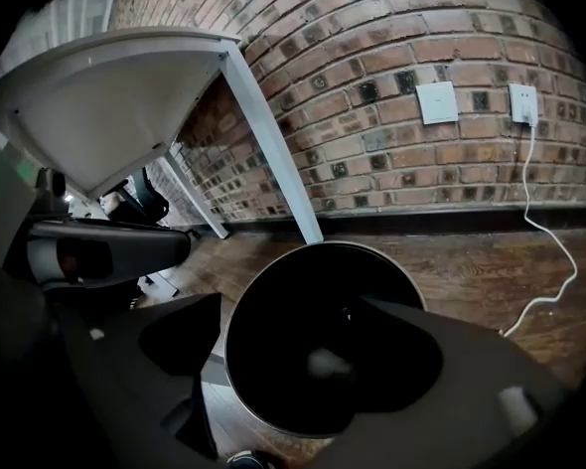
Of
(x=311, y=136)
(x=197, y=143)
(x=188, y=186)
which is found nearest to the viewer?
(x=311, y=136)

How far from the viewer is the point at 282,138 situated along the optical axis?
1.170ft

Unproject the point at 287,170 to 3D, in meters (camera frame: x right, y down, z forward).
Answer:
(-0.014, -0.171, 0.380)

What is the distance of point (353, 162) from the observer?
0.36m

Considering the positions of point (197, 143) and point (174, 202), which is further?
point (174, 202)

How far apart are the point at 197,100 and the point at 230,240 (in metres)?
0.73

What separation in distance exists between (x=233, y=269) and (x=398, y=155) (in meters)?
0.74

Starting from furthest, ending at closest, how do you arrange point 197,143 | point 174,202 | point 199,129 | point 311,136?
point 174,202 > point 197,143 > point 199,129 > point 311,136

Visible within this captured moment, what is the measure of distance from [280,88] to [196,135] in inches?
18.58

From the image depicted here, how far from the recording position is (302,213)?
1.510ft

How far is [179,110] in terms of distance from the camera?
0.35 meters

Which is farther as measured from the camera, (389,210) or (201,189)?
(201,189)

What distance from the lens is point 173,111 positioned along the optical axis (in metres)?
0.34

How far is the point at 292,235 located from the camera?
675mm

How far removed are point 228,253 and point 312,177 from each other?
0.61m

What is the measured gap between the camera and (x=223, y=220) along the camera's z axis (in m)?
0.95

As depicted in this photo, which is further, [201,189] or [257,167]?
[201,189]

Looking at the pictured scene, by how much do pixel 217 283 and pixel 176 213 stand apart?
4.664 feet

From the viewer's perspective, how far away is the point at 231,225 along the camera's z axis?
0.91 m

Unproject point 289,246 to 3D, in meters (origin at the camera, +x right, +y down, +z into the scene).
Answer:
(-0.015, 0.053, 0.633)

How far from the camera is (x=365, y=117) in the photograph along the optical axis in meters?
0.27

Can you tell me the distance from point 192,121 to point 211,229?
84.1 centimetres

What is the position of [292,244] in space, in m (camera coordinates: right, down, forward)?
(-0.002, 0.044, 0.635)
